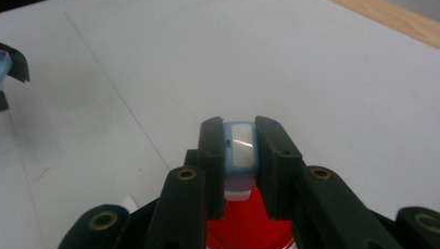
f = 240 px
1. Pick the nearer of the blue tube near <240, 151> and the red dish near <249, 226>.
The blue tube
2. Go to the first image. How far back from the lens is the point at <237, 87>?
23 cm
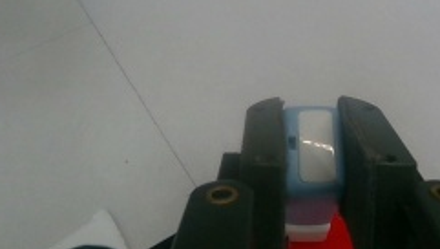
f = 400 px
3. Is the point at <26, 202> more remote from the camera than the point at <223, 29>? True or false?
False
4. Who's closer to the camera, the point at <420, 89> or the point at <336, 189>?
The point at <336, 189>
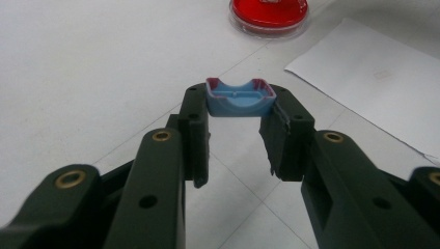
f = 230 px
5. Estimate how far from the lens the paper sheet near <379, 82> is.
19 cm
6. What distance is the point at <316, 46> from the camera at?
21 cm
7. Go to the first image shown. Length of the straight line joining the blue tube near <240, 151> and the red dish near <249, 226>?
7 cm
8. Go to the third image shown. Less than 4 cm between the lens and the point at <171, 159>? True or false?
False
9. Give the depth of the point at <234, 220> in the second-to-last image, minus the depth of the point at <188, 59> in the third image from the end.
-19 cm
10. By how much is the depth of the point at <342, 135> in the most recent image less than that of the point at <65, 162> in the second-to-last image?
9 cm
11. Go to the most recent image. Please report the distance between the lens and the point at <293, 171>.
9 cm
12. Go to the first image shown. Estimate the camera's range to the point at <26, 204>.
17 cm
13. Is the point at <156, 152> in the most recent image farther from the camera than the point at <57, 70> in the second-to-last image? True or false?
False
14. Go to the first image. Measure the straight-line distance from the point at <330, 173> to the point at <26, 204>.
20 cm
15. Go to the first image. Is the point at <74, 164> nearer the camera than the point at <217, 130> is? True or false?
False
